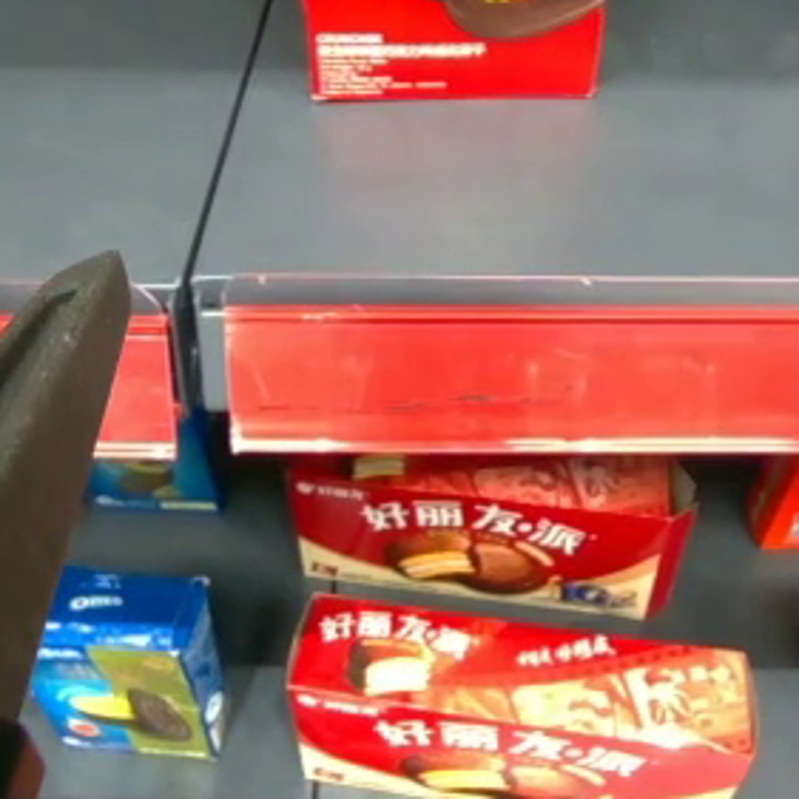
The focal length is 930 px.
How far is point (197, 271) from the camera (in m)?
0.266
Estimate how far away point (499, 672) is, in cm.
49.8
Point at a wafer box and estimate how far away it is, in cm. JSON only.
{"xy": [459, 709], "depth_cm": 48.6}
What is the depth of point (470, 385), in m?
0.266
